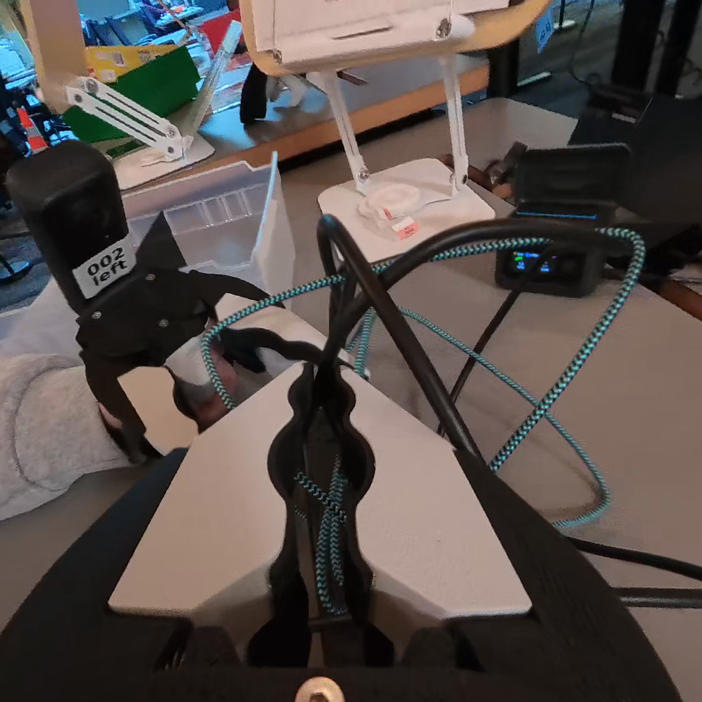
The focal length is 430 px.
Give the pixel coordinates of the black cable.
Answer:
[409,336]

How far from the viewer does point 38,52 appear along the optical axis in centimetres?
54.5

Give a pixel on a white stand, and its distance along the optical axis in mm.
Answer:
[405,197], 539 mm

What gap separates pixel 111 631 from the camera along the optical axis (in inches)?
2.15

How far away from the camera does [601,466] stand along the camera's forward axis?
0.246 meters

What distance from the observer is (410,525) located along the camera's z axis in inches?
2.95

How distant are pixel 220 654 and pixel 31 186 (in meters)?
0.211

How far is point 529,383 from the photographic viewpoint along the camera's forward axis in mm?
303

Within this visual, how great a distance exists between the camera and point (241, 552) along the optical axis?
0.223ft

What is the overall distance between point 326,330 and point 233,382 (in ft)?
0.438

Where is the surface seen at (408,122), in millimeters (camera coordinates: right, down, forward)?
(91, -369, 783)

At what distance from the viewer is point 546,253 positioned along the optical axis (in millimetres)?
349

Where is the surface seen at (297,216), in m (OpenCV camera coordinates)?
(-0.074, -0.171, 0.597)

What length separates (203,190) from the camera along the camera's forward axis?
0.485m

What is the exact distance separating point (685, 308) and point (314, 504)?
30.1 centimetres
